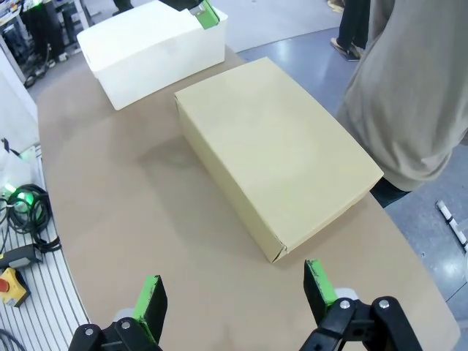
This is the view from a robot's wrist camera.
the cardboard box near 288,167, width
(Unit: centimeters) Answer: 23.4 cm
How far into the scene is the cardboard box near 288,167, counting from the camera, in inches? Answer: 15.5 in
